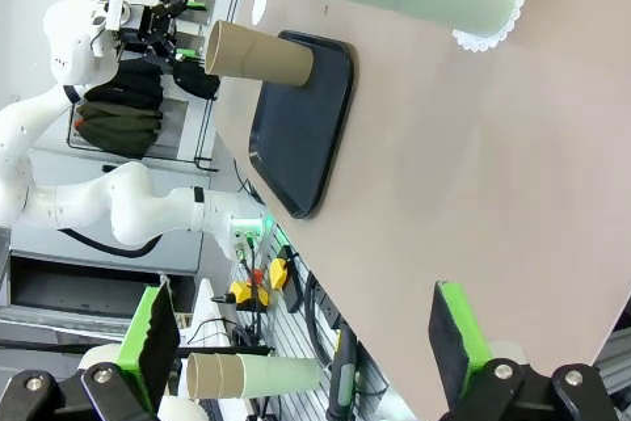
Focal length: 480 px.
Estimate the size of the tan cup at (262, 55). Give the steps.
True size ≈ 17.2 cm
Edge pixels: (206, 46), (312, 63)
Apparent size = √((312 - 206)² + (63 - 46)²) = 107 px
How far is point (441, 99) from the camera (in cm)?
45.4
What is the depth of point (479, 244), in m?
0.382
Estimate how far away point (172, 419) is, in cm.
80.0
